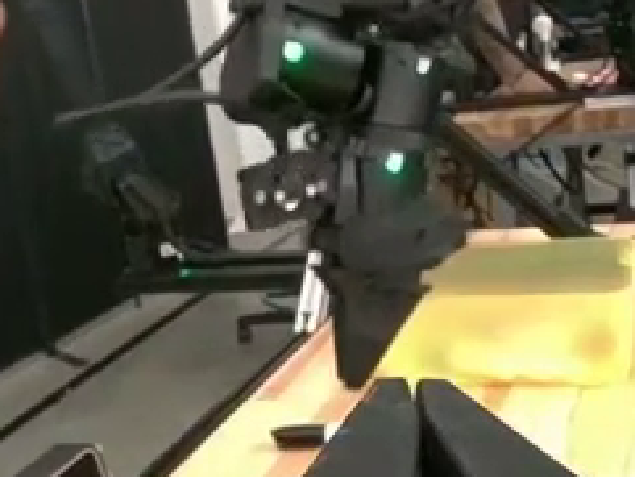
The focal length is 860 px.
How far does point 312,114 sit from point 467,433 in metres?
0.417

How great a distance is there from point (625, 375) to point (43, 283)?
2635mm

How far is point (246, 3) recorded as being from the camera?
478 mm

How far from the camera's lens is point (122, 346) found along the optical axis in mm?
3005

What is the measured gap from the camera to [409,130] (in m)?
0.494

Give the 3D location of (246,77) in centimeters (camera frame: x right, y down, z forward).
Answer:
(-3.9, -8.8, 47.9)

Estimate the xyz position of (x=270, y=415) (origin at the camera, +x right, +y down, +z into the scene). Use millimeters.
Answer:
(-32, 122, 589)

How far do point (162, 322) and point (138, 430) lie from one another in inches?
35.78

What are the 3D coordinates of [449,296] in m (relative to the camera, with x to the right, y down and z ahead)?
(0.088, 0.039, 0.569)

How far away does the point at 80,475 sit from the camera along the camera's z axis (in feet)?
1.494

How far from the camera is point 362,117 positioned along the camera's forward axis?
0.495 meters

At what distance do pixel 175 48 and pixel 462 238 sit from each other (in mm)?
3271

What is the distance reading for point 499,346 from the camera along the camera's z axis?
0.566m

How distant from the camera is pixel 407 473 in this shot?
3.09 inches

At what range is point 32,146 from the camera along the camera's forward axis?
2.914 metres

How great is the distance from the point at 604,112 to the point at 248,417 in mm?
1235

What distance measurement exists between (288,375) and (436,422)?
1.844 ft

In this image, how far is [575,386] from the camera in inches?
21.91
